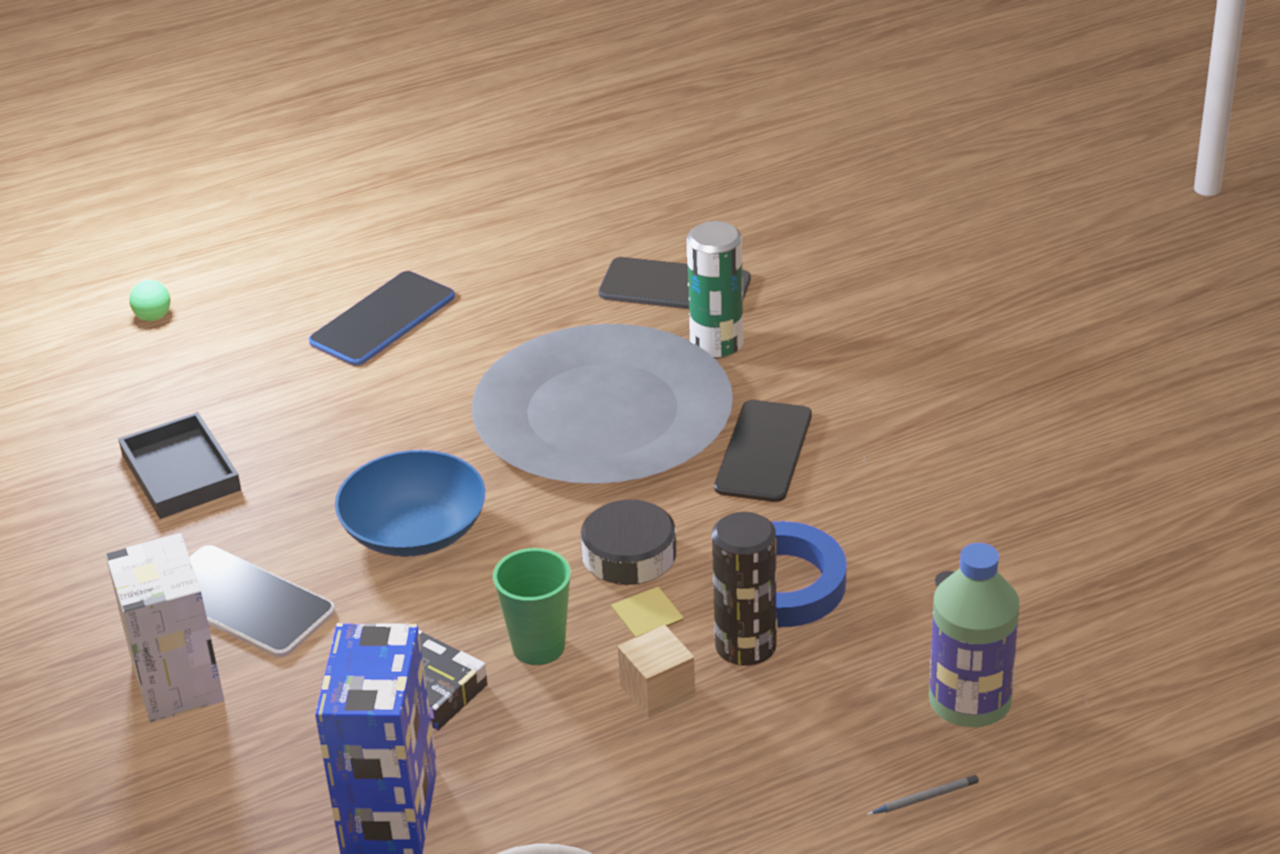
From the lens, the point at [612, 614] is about 2.03 m away.
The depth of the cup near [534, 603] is 1.93 m.
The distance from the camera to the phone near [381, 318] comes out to 2.38 m.
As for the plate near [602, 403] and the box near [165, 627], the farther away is the plate.
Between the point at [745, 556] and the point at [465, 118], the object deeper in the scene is the point at [465, 118].
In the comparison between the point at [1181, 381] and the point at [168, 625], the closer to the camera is the point at [168, 625].
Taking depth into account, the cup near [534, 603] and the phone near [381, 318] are 0.55 m apart.
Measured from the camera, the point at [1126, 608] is 2.01 m away.
